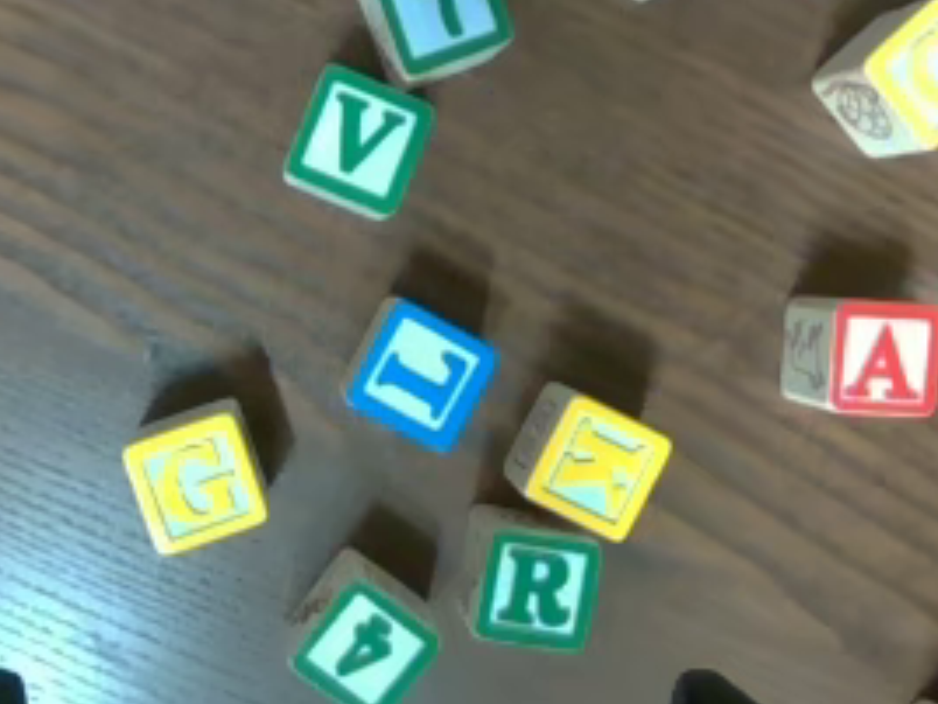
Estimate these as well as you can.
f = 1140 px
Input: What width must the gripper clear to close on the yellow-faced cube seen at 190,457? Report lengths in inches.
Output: 1.2
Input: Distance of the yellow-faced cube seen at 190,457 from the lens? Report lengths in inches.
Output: 11.4
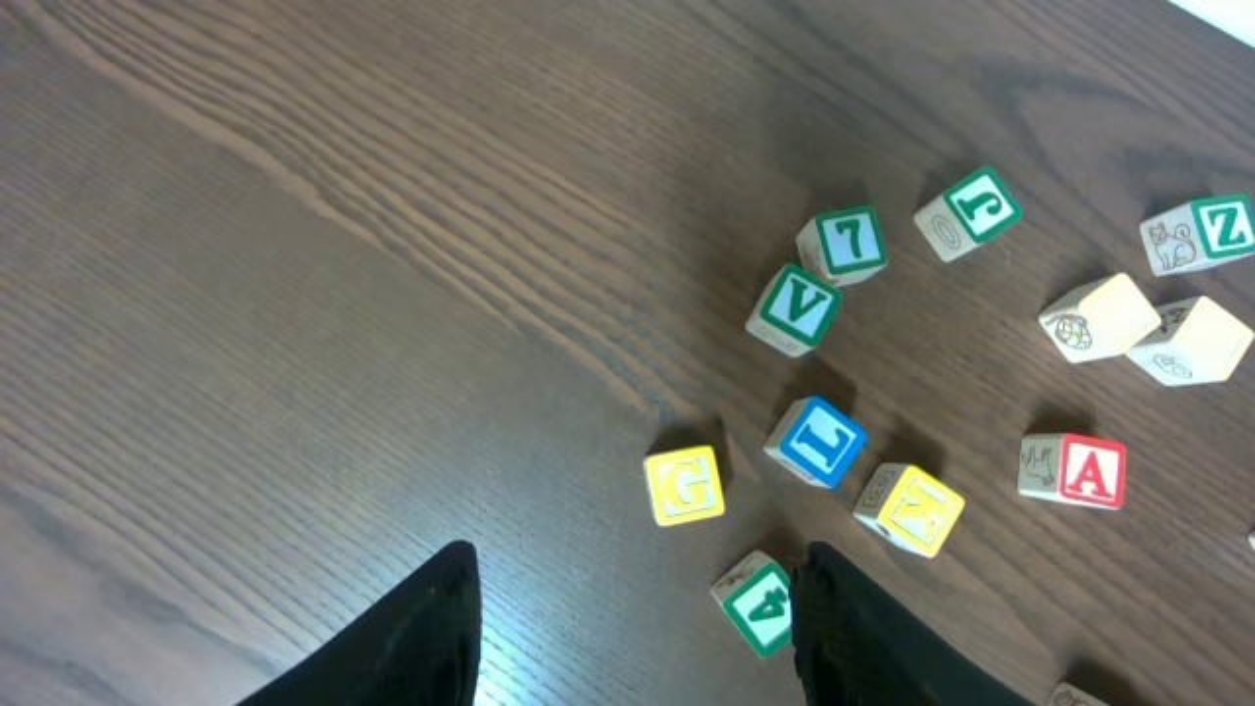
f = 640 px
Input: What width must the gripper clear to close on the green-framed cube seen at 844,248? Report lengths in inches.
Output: 1.5
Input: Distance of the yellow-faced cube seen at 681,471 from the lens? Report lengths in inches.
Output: 10.9
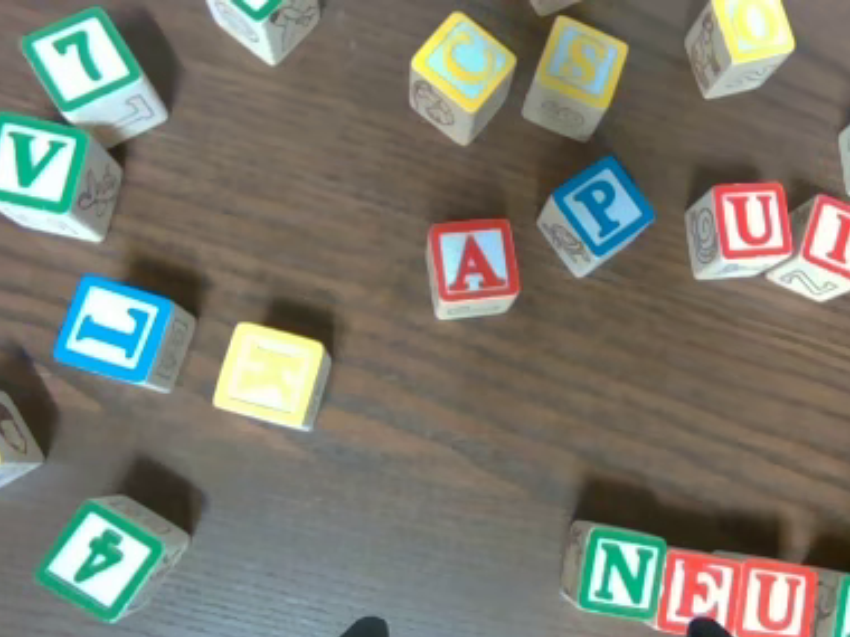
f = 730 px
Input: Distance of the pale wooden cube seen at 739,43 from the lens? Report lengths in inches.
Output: 11.3
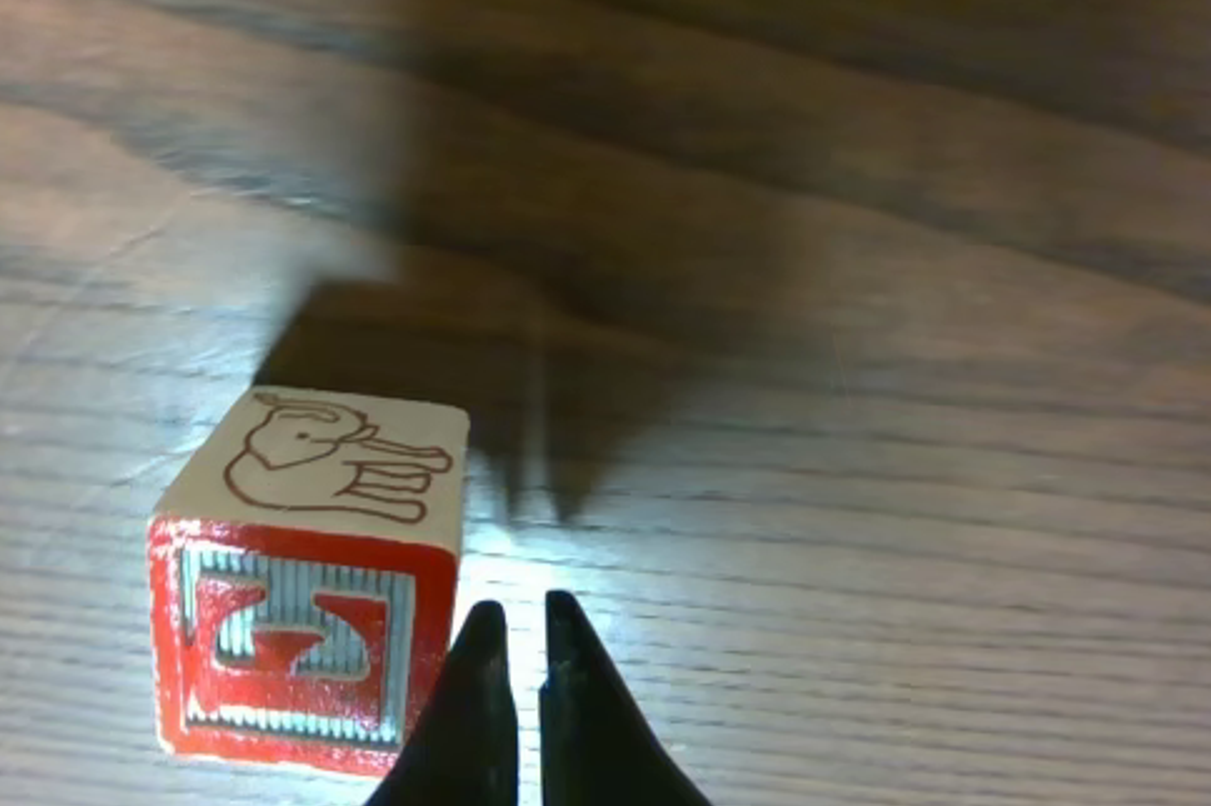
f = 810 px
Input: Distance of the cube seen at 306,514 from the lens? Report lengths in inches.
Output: 3.1
